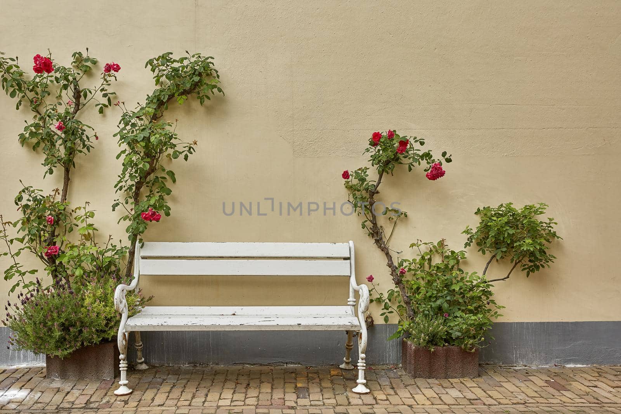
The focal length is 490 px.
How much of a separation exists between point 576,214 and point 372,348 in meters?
2.15

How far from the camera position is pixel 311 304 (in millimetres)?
4164

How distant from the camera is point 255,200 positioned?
4.16 metres

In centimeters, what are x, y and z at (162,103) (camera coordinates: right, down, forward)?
(-125, -87, 409)

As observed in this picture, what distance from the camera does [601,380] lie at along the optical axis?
12.7ft

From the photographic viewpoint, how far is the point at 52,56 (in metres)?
4.10

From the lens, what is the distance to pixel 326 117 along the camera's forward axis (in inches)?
165

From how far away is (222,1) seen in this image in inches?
164

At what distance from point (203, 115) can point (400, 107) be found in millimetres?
1700

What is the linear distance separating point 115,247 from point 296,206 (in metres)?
1.54

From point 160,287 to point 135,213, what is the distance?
0.68 meters

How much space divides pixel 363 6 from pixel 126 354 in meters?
3.41

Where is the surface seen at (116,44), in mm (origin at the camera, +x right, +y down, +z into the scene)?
(-1647, -1379, 4125)

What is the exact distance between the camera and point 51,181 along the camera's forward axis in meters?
4.10

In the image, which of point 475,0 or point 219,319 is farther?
point 475,0

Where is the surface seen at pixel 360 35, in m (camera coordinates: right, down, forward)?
(0.44, -1.49, 4.21)

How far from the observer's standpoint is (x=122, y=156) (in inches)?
163

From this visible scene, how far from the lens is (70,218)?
4102 millimetres

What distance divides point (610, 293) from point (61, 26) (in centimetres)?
525

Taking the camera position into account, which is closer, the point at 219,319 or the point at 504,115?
the point at 219,319
